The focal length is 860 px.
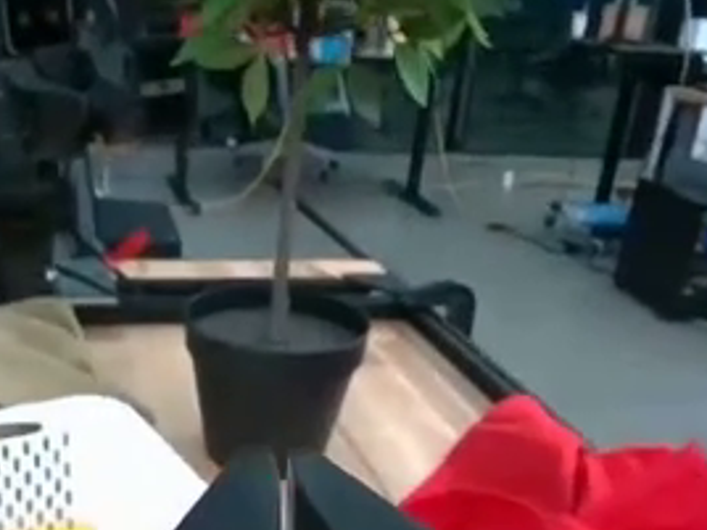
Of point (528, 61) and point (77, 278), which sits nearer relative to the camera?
point (77, 278)

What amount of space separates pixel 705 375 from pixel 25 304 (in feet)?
9.644

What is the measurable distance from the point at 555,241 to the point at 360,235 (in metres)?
1.058

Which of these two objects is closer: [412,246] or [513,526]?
[513,526]

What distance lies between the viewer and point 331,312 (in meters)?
0.610

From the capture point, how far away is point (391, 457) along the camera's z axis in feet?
1.988

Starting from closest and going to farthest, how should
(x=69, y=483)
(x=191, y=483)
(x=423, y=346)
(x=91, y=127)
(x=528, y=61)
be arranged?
1. (x=191, y=483)
2. (x=69, y=483)
3. (x=91, y=127)
4. (x=423, y=346)
5. (x=528, y=61)

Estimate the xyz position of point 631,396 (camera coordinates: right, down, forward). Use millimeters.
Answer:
(895, 439, 2956)

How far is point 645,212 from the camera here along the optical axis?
392.1 centimetres

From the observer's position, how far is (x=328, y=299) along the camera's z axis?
62.1cm

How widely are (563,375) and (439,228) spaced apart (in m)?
1.769

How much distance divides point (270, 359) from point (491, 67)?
4961mm

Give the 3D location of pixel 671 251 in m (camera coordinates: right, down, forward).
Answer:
(1.271, -0.042, 3.755)

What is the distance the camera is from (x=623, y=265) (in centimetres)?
403.7

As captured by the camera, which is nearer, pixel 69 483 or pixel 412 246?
pixel 69 483

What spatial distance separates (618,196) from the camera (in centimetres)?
510.5

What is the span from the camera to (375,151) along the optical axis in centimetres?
553.5

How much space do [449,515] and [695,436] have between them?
2.487 m

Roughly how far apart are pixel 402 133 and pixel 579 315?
2171 mm

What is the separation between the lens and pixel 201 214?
4252 mm

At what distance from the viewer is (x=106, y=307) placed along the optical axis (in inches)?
30.06

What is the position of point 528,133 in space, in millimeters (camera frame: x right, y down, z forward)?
(1009, -769, 5415)

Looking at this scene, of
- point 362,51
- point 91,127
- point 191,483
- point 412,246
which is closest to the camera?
point 191,483
